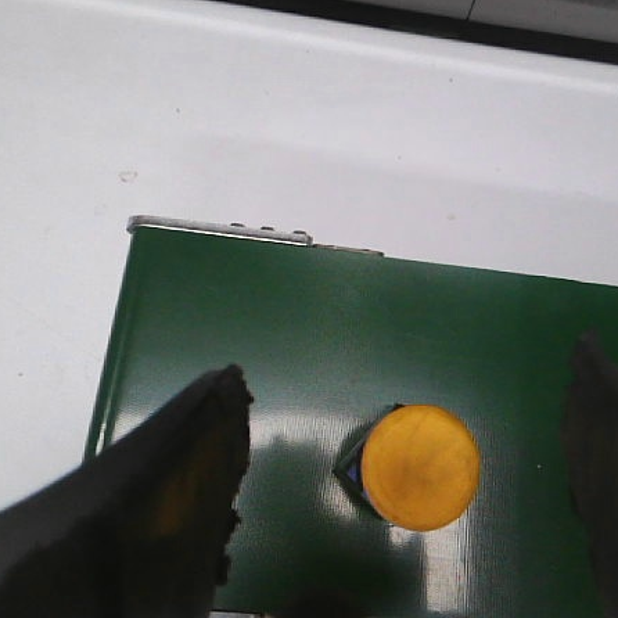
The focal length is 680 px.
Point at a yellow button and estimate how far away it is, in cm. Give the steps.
Location: (421, 452)
Endpoints: (420, 405), (420, 530)
Apparent size = 530 − 405 = 125 px
Physical size ≈ 3.2 cm
Depth = focal length × physical size ÷ apparent size = 680 × 3.2 ÷ 125 = 17.4 cm
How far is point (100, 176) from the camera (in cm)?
36.9
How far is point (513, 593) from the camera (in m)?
0.275
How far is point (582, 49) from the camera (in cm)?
43.7
